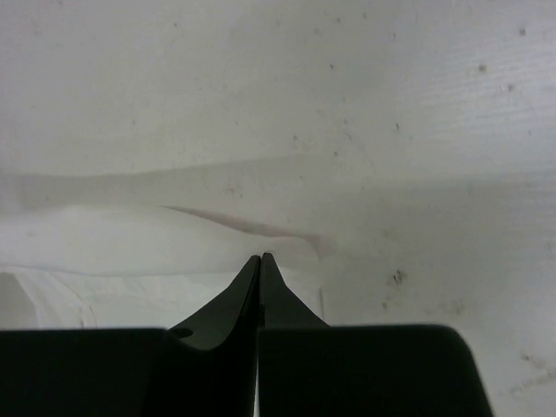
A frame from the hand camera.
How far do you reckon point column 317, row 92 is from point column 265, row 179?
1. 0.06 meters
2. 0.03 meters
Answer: 1.
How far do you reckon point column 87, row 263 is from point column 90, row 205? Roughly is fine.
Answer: 0.06 meters
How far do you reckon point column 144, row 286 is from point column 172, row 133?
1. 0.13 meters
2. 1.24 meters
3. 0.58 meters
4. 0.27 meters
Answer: 1.
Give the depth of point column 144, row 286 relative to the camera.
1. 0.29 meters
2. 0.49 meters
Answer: 1.
